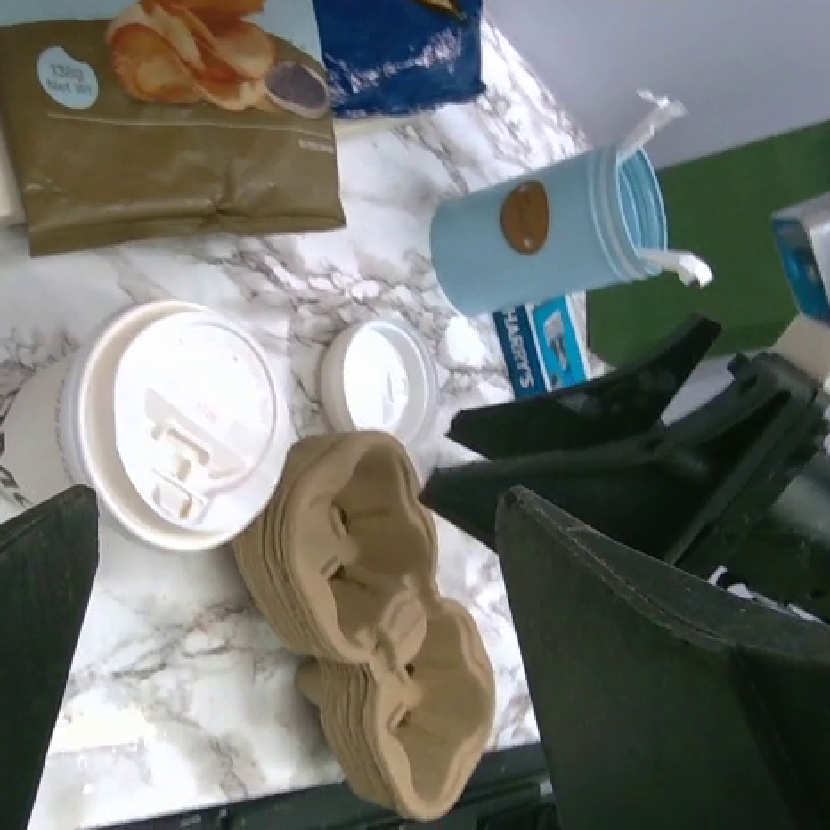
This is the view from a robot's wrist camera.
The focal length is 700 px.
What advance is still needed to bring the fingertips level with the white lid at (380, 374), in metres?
Around 0.241 m to go.
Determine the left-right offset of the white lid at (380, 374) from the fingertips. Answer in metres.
My estimate is 0.043 m to the right.
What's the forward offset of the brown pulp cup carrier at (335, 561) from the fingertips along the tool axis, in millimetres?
106 mm.
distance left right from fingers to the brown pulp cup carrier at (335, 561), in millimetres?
It comes to 11 mm to the right.
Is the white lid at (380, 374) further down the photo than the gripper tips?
No.
